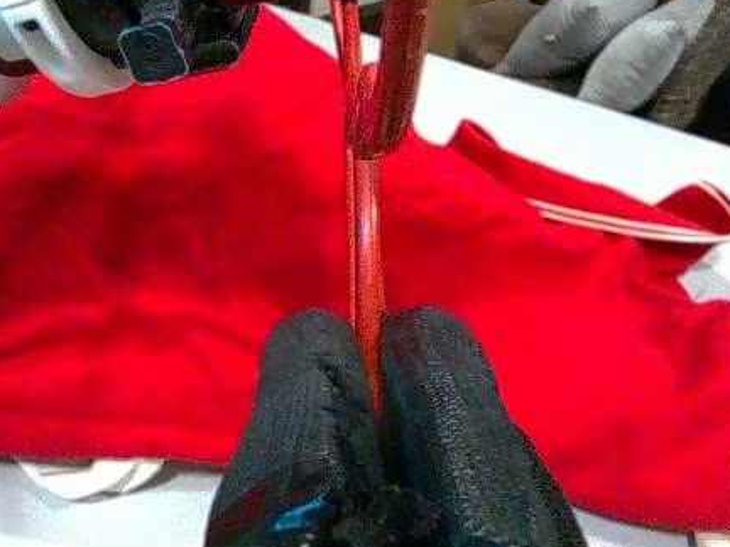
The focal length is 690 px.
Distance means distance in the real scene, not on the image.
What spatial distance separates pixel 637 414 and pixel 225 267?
192 millimetres

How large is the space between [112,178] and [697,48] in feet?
3.962

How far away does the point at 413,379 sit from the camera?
0.076m

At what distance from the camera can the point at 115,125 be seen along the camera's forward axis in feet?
1.054

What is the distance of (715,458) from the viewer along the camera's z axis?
28.3 centimetres

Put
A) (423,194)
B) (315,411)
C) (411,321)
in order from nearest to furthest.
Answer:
1. (315,411)
2. (411,321)
3. (423,194)

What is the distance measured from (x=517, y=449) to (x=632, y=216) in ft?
1.361

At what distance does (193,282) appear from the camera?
29.8 cm

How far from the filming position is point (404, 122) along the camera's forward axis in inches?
3.24

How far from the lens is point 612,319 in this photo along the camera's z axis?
1.251ft

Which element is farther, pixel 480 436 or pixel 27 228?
pixel 27 228

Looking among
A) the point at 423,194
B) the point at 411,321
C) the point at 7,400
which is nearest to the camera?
the point at 411,321

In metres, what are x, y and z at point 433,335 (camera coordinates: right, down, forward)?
(0.008, 0.007, 0.083)

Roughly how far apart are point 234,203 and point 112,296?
71mm

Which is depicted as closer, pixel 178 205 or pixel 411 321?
pixel 411 321

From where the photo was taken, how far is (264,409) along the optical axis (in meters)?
0.070

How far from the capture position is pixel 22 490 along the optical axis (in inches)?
10.33

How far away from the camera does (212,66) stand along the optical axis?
0.628ft

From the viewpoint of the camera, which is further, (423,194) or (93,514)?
(423,194)

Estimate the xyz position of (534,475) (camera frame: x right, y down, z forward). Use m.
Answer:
(0.016, 0.019, 0.066)

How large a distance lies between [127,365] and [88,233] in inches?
2.74

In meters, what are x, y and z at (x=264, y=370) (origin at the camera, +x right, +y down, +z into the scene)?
(-0.012, 0.011, 0.078)

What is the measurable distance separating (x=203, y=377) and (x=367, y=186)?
0.620 feet
